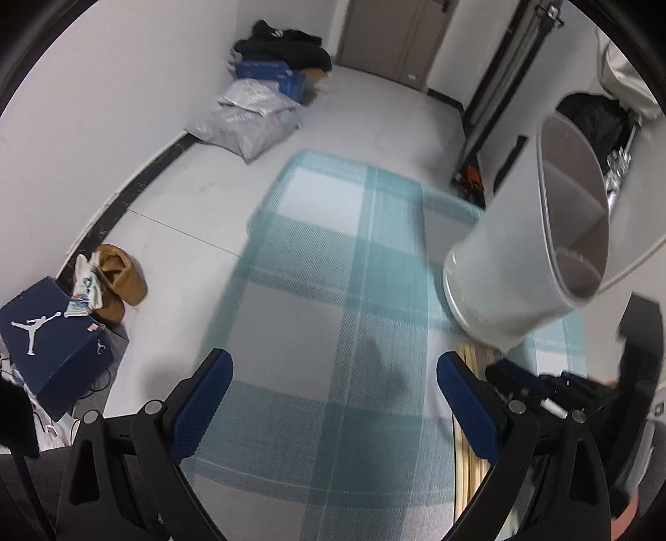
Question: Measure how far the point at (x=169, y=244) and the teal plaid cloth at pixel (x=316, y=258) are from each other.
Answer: Approx. 65.2 cm.

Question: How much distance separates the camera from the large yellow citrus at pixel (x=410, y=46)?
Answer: I can't tell, because I don't see any large yellow citrus.

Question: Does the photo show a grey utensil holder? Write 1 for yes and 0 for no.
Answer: 1

